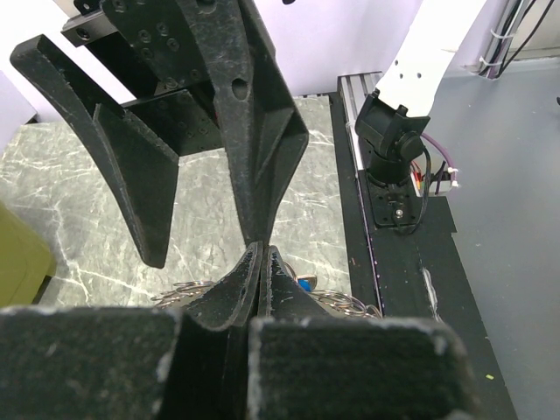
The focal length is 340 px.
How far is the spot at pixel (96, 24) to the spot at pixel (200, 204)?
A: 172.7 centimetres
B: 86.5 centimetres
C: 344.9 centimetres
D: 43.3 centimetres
D
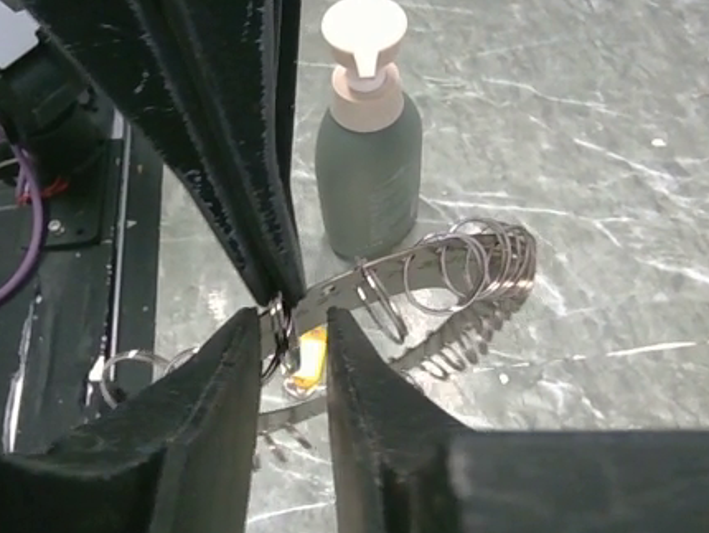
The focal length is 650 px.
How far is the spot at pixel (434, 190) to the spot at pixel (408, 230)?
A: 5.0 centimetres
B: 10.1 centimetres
A
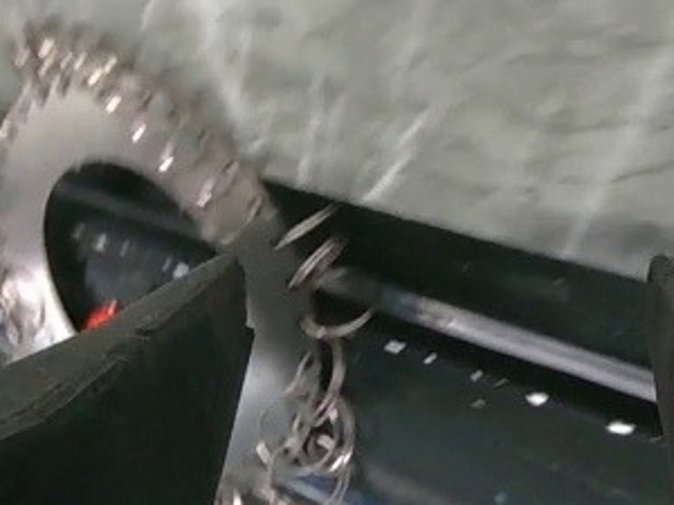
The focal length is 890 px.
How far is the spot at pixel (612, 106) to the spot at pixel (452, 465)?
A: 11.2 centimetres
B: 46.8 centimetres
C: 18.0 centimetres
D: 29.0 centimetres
A
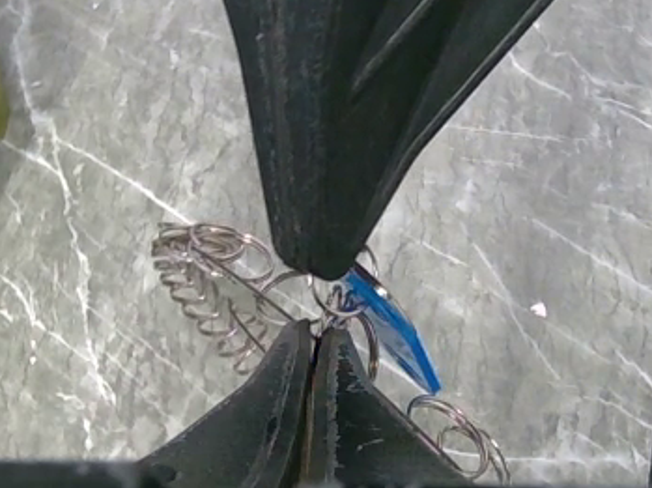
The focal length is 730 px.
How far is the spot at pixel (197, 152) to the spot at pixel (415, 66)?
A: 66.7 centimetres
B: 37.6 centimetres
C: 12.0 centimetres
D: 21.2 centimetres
B
